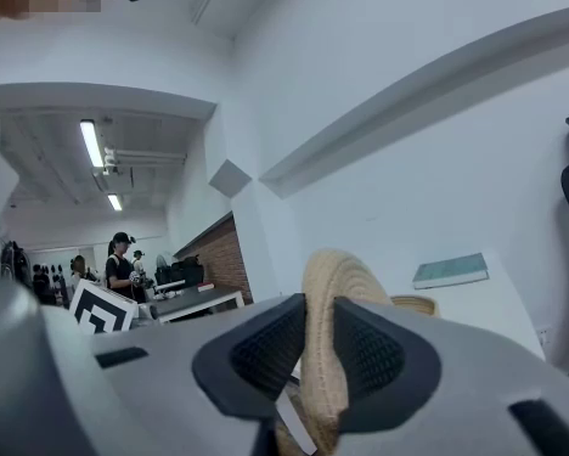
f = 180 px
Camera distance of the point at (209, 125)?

~135.5cm

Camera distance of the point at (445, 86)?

~41.7cm

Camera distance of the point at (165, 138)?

~294.1cm

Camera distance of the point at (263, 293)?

~128.8cm

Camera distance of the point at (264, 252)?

~118.2cm

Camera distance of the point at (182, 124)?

~271.9cm

